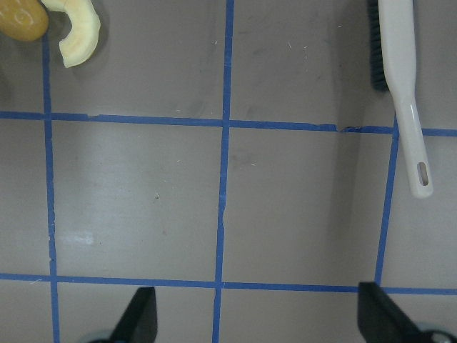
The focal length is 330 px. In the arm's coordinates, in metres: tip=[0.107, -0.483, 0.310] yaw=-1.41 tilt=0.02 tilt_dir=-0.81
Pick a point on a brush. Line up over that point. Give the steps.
Brush: at (393, 41)
Spot straight below the gripper: (236, 193)
Error right in the picture ≈ 0.186 m
Error up in the picture ≈ 0.186 m
Picture right, in the arm's axes = (cos(yaw), sin(yaw)) = (cos(-1.41), sin(-1.41)) = (0.160, -0.987)
Picture up, in the arm's axes = (-sin(yaw), cos(yaw)) = (0.987, 0.160)
Move = error right × picture right + error up × picture up = 0.186 × (0.160, -0.987) + 0.186 × (0.987, 0.160) = (0.213, -0.154) m
Target = tip + move = (0.107, -0.483) + (0.213, -0.154) = (0.320, -0.637) m
Distance to move = √(0.213² + (-0.154)²) = 0.263 m
Lined up already (within 0.02 m)? 0.263 ≥ 0.02, so no
